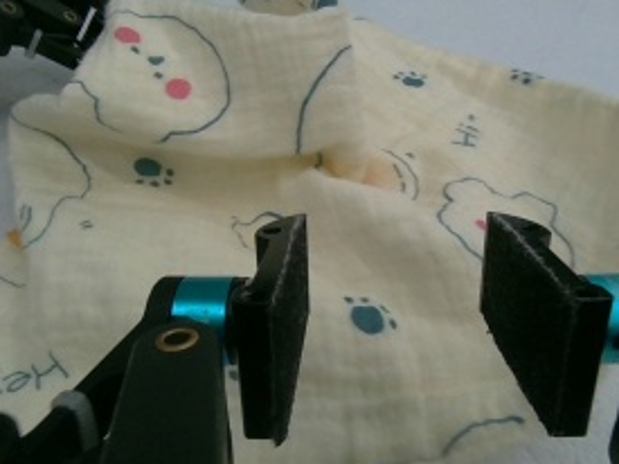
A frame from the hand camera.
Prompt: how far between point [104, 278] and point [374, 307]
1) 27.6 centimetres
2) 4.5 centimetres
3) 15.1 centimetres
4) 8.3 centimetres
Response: 4

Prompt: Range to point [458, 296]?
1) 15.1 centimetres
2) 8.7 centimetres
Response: 1

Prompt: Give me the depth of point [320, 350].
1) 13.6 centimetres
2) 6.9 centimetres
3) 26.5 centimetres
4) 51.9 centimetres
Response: 1

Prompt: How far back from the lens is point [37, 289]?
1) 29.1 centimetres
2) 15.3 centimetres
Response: 2

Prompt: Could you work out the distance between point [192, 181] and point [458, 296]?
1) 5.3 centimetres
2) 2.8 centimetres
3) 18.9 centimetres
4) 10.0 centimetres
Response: 4

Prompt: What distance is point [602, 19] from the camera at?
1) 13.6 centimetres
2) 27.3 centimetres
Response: 2

